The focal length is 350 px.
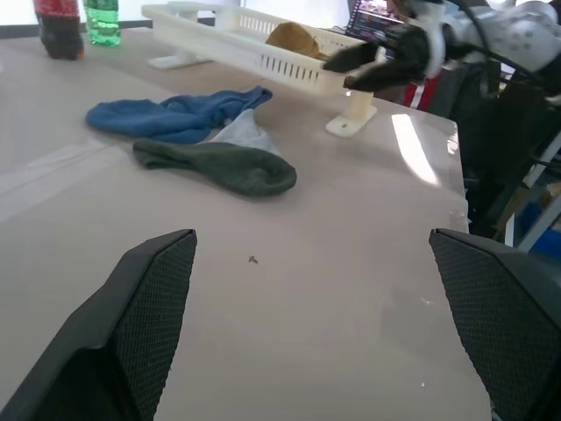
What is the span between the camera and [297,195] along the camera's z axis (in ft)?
1.177

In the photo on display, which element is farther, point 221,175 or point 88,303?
point 221,175

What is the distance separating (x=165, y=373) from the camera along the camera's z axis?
7.6 centimetres

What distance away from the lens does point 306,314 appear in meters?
0.236

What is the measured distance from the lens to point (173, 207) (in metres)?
0.305

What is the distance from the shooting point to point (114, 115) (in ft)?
1.312

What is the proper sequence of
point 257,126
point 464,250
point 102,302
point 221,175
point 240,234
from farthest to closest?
1. point 257,126
2. point 221,175
3. point 240,234
4. point 464,250
5. point 102,302

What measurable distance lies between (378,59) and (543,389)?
1.466 ft

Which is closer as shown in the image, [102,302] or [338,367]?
[102,302]

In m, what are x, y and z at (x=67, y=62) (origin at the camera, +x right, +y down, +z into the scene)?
(-0.343, -0.243, 0.552)

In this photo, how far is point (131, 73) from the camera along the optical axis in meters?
0.567

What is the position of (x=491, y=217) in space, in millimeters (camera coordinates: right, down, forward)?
(580, 11, 947)

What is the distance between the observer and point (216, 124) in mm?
448

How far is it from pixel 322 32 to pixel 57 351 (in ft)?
2.261

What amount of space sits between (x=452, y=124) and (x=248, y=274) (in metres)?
0.602

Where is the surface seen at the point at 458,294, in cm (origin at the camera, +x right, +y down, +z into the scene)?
(4.5, 2.1, 8.7)

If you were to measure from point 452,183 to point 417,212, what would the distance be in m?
0.118

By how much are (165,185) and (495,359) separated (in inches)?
12.04

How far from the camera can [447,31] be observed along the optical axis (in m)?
0.380

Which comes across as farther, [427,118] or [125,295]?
[427,118]

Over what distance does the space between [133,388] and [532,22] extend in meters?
0.483

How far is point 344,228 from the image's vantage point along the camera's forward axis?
0.324 meters

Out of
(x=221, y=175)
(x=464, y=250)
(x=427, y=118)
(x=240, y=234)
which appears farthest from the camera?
(x=427, y=118)
